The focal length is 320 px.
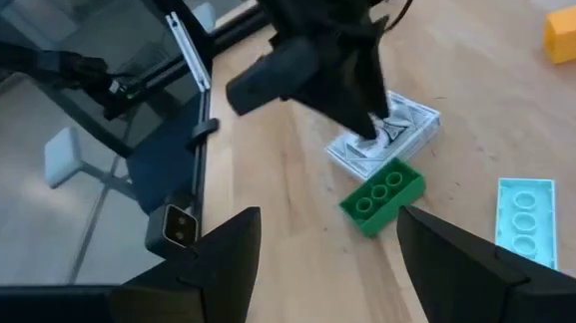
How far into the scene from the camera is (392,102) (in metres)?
0.311

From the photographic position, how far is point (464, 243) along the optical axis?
73mm

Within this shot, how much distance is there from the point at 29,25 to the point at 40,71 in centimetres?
47.9

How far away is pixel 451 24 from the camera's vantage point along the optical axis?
36.6cm

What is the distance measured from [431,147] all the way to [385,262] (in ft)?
0.368

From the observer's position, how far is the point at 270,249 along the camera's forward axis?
0.303 m

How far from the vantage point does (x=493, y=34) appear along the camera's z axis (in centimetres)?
32.4

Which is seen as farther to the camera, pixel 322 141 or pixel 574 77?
pixel 322 141

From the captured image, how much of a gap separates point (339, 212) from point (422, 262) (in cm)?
20.6

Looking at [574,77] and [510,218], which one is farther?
[574,77]

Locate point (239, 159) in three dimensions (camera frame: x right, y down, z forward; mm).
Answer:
(-62, -3, 411)

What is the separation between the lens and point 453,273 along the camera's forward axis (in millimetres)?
72

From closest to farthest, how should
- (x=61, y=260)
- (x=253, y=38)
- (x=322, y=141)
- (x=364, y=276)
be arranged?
(x=364, y=276), (x=322, y=141), (x=253, y=38), (x=61, y=260)

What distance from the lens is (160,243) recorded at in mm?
313

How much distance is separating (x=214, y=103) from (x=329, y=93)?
34.4cm

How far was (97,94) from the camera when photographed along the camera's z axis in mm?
681

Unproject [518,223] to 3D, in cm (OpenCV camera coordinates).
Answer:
(15.1, 4.1, 20.4)

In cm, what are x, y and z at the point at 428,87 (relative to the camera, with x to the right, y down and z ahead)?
(14.4, -7.6, 32.6)

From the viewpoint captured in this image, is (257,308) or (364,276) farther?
(257,308)

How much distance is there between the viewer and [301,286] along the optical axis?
26.5 cm

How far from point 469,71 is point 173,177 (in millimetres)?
859

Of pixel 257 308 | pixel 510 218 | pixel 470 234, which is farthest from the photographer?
pixel 257 308

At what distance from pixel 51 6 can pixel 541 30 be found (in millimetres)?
1199
